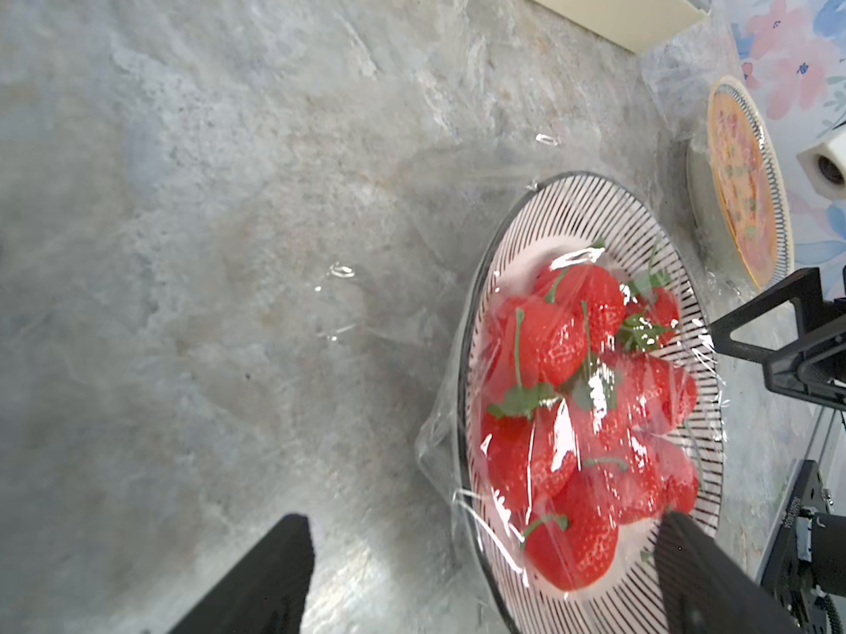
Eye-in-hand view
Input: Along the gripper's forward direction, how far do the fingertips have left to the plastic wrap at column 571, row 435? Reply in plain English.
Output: Only counting the approach direction, the plastic wrap at column 571, row 435 is forward of the fingertip plane by 2.8 in.
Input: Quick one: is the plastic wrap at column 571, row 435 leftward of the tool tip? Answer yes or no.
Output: no
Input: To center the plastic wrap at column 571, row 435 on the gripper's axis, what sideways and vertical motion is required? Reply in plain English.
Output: The sideways and vertical offset from the gripper's axis to the plastic wrap at column 571, row 435 is 1.3 in to the right and 1.9 in down.
